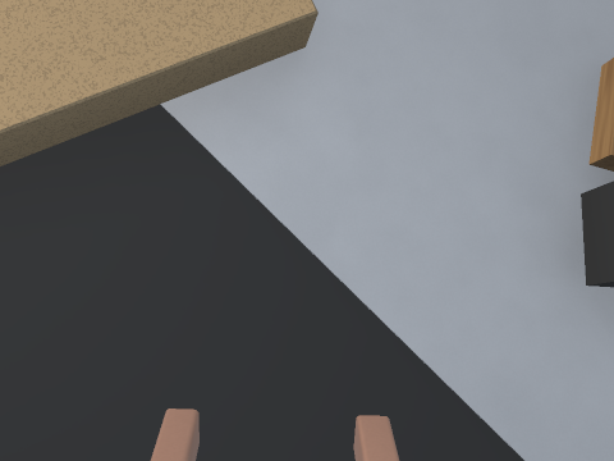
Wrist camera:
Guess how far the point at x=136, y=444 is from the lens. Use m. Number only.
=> 0.221
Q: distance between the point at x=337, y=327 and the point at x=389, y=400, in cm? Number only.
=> 3.5
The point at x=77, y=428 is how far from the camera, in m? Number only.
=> 0.218
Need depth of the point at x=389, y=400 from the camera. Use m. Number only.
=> 0.241
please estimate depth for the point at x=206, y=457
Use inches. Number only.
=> 8.8
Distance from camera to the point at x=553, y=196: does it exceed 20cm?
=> yes
